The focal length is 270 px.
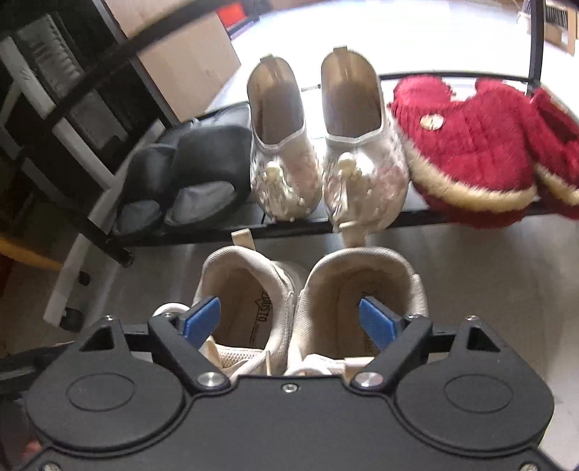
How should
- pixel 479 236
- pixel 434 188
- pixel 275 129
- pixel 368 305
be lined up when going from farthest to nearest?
pixel 275 129
pixel 479 236
pixel 434 188
pixel 368 305

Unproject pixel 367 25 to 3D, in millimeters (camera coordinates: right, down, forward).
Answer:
(308, -864, 809)

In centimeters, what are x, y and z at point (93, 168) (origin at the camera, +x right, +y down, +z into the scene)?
(-35.0, -12.7, 37.5)

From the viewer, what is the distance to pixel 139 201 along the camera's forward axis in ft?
1.090

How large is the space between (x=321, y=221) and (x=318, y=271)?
0.082 meters

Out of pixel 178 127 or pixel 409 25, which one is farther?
pixel 409 25

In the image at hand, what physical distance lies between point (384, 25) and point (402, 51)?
38.6 centimetres

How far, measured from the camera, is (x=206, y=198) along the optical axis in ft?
1.036

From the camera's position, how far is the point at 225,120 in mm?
412

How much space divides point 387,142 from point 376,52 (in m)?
0.585

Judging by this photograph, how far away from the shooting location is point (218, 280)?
20.7 centimetres

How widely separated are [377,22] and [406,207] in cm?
110.9

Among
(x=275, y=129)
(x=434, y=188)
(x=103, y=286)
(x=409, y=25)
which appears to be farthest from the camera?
(x=409, y=25)

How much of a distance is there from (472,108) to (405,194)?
0.439 ft

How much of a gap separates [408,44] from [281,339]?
85.0cm

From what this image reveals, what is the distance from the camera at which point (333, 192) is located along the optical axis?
22.2 cm

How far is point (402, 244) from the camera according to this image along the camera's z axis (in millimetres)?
267

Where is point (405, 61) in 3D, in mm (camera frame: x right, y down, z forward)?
(284, -443, 522)

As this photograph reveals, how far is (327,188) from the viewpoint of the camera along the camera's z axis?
23.2cm

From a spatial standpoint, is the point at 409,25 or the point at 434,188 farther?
the point at 409,25

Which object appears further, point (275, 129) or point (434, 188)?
point (275, 129)

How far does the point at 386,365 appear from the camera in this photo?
0.203 ft

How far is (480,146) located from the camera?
194 millimetres
